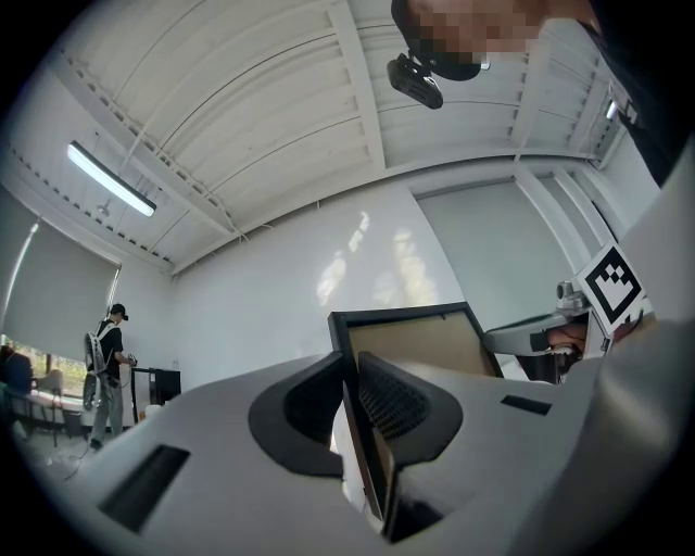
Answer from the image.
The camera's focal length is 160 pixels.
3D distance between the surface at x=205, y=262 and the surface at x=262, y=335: 187 centimeters
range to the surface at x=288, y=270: 161 centimeters
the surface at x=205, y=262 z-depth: 221 centimeters
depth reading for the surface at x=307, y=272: 154 centimeters
